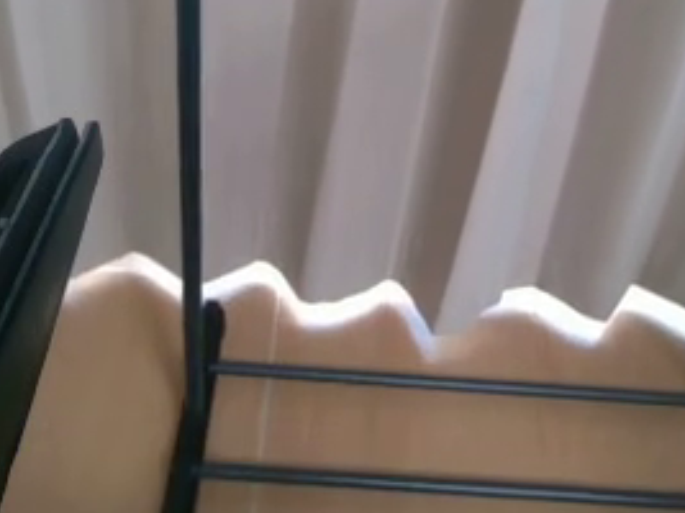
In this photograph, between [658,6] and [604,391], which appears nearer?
[658,6]

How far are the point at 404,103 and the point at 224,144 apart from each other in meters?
0.251

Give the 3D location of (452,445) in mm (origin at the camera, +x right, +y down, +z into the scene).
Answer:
(148, 247, 1152)

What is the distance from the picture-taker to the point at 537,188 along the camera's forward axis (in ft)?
3.839

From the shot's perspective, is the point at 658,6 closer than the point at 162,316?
Yes

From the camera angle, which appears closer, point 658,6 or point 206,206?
point 658,6

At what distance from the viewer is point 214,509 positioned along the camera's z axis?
3.459 feet

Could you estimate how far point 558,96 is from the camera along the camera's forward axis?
107.2 centimetres

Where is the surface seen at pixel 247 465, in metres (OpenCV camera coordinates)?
(-0.118, 0.259, 1.089)

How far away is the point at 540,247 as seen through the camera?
1.264 metres

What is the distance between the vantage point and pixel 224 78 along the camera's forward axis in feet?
3.523

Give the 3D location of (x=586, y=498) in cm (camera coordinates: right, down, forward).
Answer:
(30.9, 30.3, 109.8)

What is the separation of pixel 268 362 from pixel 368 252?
0.707ft

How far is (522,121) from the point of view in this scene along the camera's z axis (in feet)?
3.379

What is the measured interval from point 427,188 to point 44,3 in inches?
21.56

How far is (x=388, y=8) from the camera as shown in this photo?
0.989 m

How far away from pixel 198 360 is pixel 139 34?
1.357 feet

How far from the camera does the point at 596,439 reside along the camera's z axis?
3.870 feet

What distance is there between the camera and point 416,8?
99.7 cm

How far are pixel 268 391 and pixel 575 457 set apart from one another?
42.4cm

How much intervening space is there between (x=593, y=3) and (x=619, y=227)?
0.328m
